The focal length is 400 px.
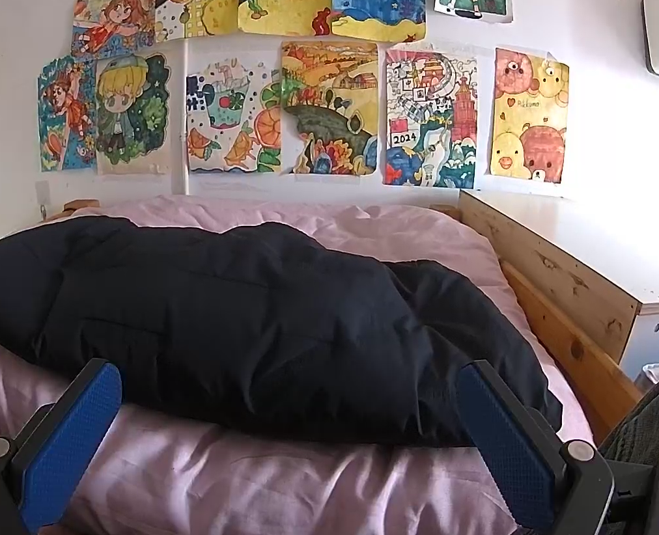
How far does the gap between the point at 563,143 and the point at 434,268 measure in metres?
0.884

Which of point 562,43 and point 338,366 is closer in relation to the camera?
point 338,366

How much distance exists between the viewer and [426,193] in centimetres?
106.5

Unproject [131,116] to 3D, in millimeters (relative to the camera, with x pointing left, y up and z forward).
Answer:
(559, 427, 988)

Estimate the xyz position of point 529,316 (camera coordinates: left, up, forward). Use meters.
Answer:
(-0.311, -0.079, 0.564)

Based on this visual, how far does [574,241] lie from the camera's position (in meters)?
0.591

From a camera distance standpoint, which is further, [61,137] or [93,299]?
[61,137]

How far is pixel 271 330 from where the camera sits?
25.9 cm

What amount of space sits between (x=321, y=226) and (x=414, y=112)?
1.306ft

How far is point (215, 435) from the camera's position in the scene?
28.5cm

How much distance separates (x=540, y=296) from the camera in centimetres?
55.3

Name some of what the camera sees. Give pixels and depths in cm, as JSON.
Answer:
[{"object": "puffy black jacket", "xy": [230, 323], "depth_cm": 25.8}, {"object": "pink duvet", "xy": [269, 498], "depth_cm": 25.1}]

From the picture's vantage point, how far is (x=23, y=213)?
110.1 centimetres

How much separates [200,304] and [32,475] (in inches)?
8.46

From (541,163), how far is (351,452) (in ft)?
3.416

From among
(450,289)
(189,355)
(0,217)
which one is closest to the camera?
(189,355)

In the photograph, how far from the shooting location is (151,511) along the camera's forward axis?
239 millimetres

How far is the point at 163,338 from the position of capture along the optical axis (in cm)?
24.6
